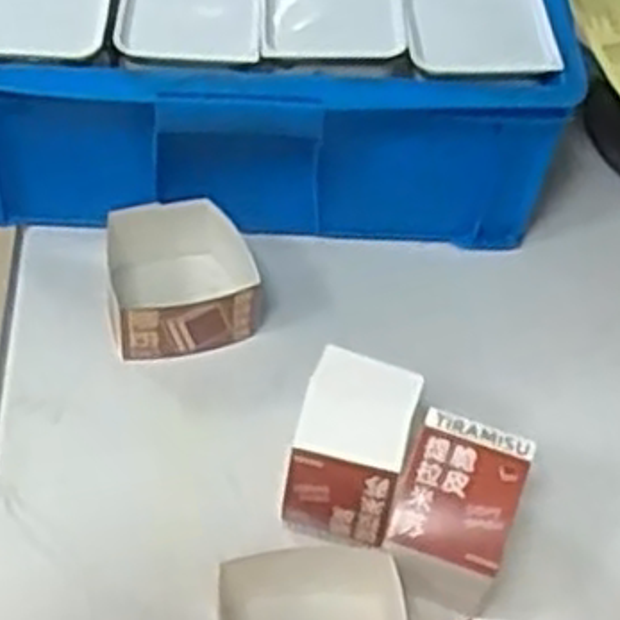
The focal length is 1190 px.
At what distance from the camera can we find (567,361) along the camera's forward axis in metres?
0.804

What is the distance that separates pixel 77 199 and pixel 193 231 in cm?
8.2

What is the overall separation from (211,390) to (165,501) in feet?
0.291

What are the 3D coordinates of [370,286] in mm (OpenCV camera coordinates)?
(41, -16, 835)

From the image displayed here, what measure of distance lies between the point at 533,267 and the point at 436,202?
0.086 m

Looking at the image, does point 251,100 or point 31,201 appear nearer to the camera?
point 251,100

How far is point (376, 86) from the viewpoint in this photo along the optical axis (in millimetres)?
743

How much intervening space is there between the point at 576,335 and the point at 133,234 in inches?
11.93

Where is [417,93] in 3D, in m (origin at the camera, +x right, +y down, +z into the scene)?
(0.065, -0.133, 0.739)

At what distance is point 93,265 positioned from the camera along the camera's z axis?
33.08 inches

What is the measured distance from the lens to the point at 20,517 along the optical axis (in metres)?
0.712

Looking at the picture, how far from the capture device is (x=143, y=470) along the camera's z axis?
721mm

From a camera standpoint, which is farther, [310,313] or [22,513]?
[310,313]

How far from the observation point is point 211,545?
70.1 centimetres

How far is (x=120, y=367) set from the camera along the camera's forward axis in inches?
30.69

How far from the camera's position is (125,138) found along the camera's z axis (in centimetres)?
74.8

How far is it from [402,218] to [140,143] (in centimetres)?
19.7

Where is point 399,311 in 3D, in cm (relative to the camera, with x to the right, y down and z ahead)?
(5.9, 0.1, 82.1)

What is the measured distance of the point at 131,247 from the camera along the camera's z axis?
811mm

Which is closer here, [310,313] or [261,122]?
[261,122]

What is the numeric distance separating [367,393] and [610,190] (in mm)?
316
